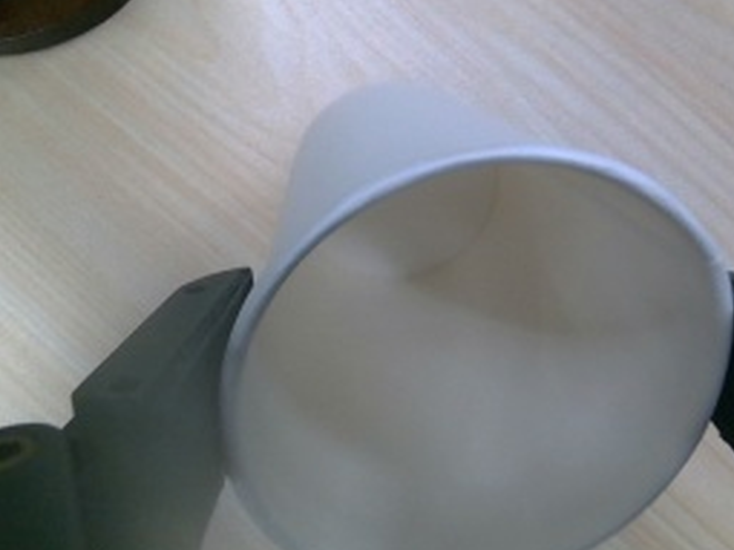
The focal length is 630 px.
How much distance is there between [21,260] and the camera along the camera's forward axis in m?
0.186

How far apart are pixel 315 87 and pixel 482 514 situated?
5.14 inches

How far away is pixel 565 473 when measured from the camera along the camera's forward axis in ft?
0.311

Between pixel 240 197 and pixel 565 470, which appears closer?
pixel 565 470

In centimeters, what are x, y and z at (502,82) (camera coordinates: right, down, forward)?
(4.0, -5.7, 18.1)

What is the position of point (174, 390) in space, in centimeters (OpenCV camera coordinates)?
(-2.0, 1.2, 6.8)

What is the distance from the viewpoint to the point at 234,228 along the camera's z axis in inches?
7.25

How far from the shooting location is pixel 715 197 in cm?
18.1

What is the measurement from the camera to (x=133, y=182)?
185mm

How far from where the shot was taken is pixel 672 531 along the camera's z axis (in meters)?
0.183

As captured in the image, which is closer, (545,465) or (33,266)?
(545,465)

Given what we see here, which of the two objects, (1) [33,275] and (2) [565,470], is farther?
(1) [33,275]

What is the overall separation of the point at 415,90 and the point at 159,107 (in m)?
0.074

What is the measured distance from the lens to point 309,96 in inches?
7.18

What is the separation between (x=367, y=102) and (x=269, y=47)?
0.032 metres

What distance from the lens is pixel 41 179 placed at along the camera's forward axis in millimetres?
185

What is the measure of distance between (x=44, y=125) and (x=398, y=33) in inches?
4.10
